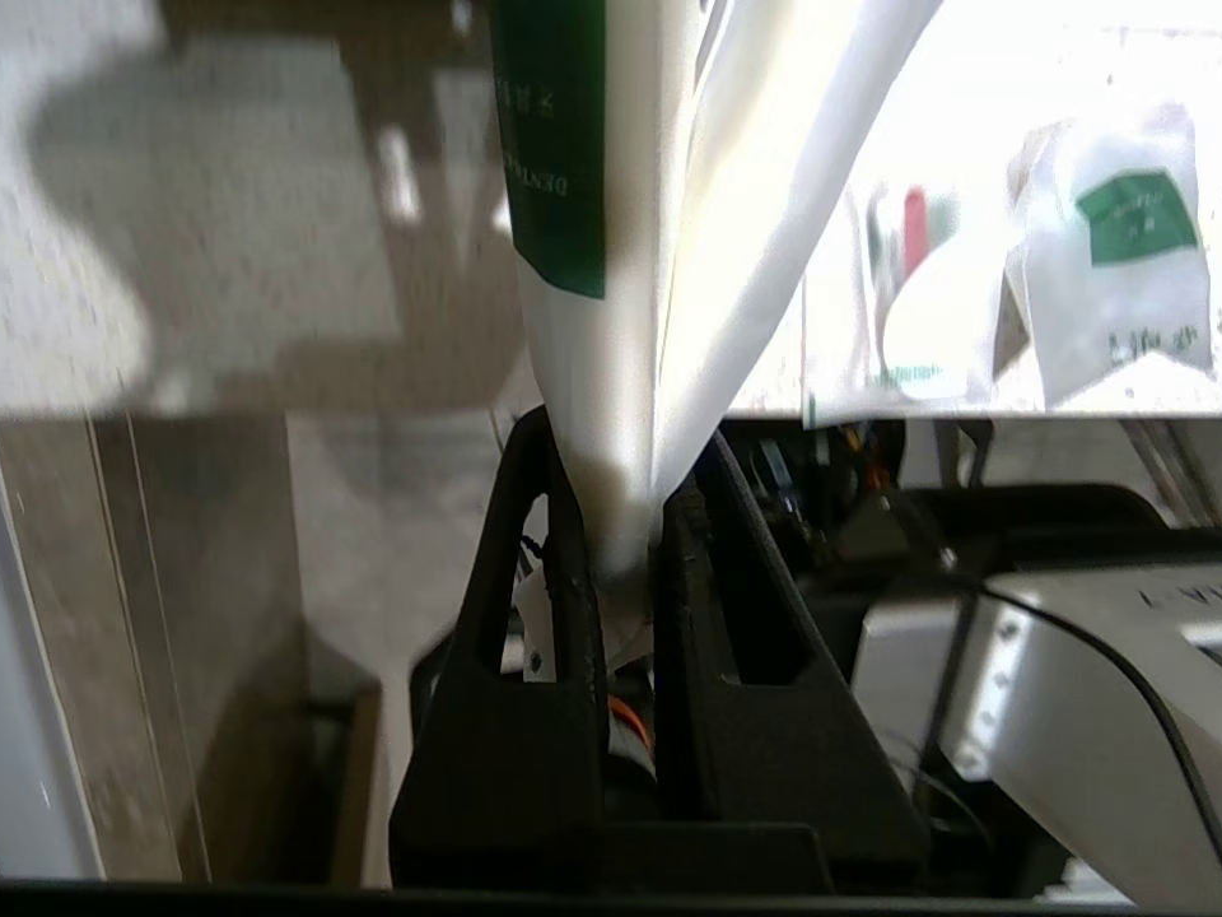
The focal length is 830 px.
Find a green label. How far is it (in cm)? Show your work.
Location: (1134, 212)
Endpoints: (1126, 174), (1144, 256)
Size in pixels = √((1144 - 1126)² + (256 - 174)²) = 84 px
Real size ≈ 2.7 cm
Depth = focal length × real size / size in pixels = 830 × 2.7 / 84 = 26.7 cm
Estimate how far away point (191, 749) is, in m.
0.750
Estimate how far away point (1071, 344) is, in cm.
26.8
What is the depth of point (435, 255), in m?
0.266
